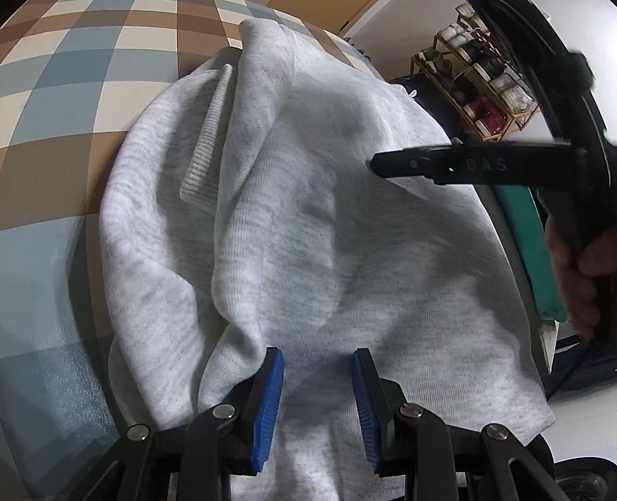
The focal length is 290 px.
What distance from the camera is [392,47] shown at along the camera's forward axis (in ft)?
5.175

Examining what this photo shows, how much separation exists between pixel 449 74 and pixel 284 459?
1.612 m

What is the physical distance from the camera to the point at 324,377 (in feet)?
0.395

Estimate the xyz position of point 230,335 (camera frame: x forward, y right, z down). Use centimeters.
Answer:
(10.1, -2.9, 3.1)

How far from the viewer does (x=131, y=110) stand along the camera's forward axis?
0.494ft

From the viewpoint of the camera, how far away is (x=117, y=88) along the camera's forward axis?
150 millimetres

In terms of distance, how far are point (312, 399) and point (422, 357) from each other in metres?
0.057

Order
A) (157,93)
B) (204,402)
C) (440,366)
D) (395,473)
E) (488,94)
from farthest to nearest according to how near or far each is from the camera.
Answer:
(488,94), (157,93), (440,366), (204,402), (395,473)

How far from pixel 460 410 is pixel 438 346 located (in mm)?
35

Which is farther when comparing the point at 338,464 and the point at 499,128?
the point at 499,128

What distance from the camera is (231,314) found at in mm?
102

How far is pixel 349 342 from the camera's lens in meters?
0.128

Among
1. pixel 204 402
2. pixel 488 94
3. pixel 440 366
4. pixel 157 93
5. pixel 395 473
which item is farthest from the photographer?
pixel 488 94

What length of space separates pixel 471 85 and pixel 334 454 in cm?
154.1

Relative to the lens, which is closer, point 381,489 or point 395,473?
point 395,473

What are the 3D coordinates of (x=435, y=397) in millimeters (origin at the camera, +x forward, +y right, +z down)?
(114, 61, 69)

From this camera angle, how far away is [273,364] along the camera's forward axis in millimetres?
104

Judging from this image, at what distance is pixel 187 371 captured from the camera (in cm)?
9.7

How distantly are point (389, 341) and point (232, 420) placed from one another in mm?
84

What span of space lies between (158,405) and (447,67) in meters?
1.653

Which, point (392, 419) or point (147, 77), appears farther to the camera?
point (147, 77)

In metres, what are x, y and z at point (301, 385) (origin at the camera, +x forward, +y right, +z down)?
(0.119, -0.004, 0.061)

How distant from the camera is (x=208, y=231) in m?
0.125
